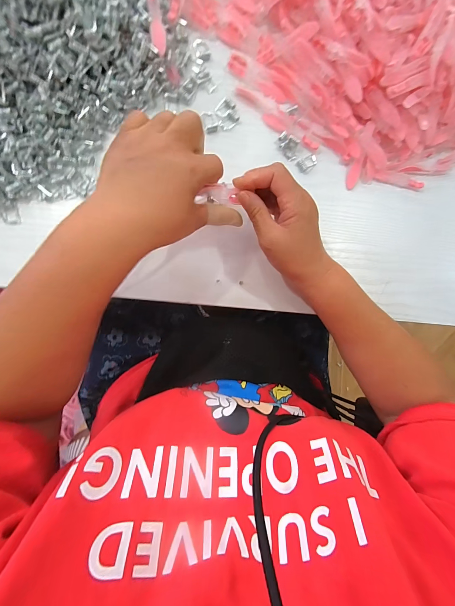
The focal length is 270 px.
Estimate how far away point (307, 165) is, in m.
0.340
